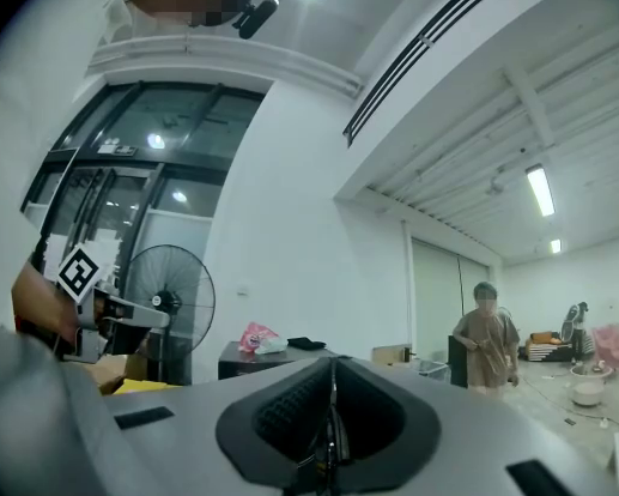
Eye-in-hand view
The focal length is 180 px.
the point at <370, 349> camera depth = 1.72 m
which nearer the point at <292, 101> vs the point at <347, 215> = The point at <347, 215>
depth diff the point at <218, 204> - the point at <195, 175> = -0.35 m
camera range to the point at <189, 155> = 1.98 m
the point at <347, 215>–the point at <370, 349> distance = 1.58 m
